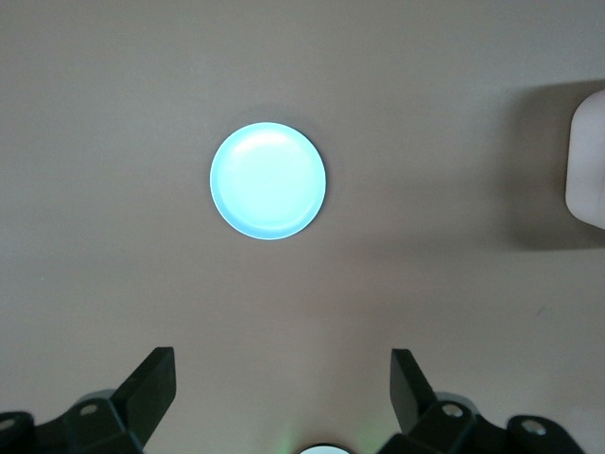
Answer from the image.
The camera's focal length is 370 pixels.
Between the blue plate at pixel (267, 182) and the point at (37, 407), what's the distance, in centimeters?
approx. 65.1 centimetres

Quick sanity check: the blue plate at pixel (267, 182) more than 90 centimetres out from the camera? Write 1 for yes and 0 for no.
0

Is the point at (38, 216) less than 40 centimetres out from the lens? Write 1 for yes and 0 for no.
0

What depth would a depth sensor at the camera report for the point at (112, 138), in centimeters?
approx. 59.5 centimetres

So how far away from us is the point at (37, 407) in this picture, in centimeters?
approx. 72.2 centimetres

Depth difference? the point at (219, 366) vs. the point at (315, 100). Report lengths in centimeters.
approx. 11.3 centimetres

